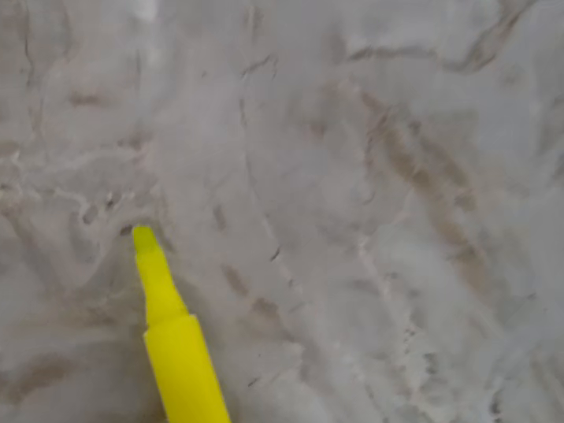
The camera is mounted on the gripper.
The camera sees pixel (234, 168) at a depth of 16.8cm.
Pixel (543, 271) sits 20.3cm from the camera.
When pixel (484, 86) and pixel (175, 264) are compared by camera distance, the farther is pixel (484, 86).
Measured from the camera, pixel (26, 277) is 13.0cm away.
